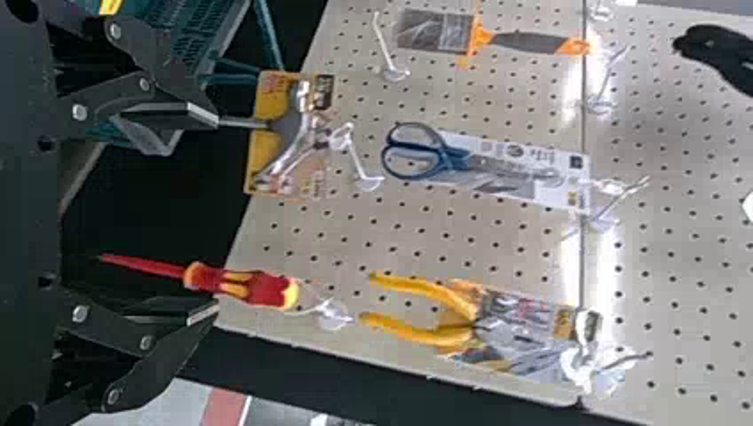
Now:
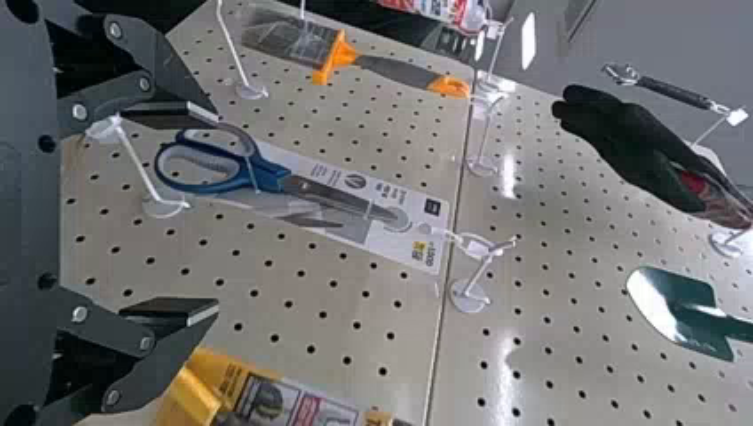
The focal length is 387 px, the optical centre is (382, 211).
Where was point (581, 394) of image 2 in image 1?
[700, 284]
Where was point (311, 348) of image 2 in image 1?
[492, 268]
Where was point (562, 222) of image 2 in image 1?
[680, 145]
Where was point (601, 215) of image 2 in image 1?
[719, 132]
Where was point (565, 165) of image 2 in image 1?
[682, 87]
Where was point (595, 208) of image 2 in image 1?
[714, 126]
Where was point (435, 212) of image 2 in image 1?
[578, 165]
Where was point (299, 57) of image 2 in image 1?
[445, 48]
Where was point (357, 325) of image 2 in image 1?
[521, 249]
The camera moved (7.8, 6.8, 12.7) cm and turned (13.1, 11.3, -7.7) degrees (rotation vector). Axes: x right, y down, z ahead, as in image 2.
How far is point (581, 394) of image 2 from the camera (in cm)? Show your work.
Match in image 1: (700, 284)
Lens distortion: small
With the camera's turn undone = (700, 284) rotated by (-13.1, -11.3, 7.7) degrees = (590, 402)
Parallax in x = 590 - 581 = 9 px, too small to triangulate
Estimated depth ~ 32.1 cm
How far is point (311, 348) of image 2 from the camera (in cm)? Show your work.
Match in image 1: (492, 268)
Lens distortion: small
With the camera's turn undone = (492, 268) rotated by (-13.1, -11.3, 7.7) degrees = (402, 369)
Parallax in x = 402 - 311 = 91 px
Pixels from centre = 402 - 382 = 20 px
Depth = (focal length * move right - pixels from centre * move ahead) / parallax = (387 * 7.8 - 20 * 12.7) / 91 = (3018.6 - 254) / 91 = 2764.6 / 91 = 30.4 cm
